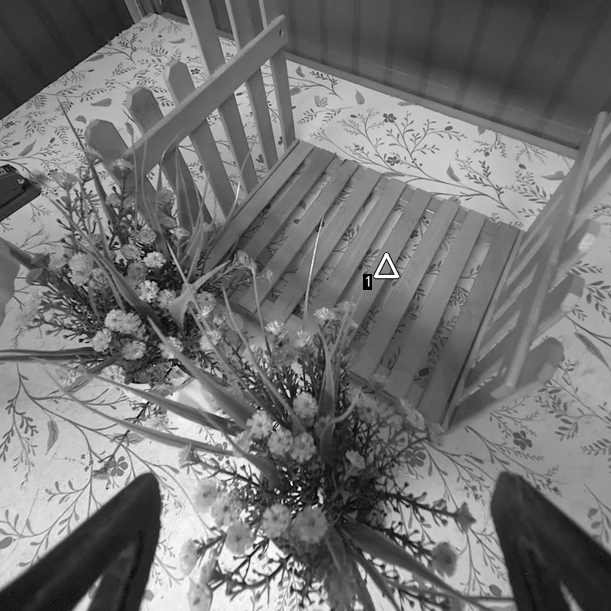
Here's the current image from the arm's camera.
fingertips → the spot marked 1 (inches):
10.8
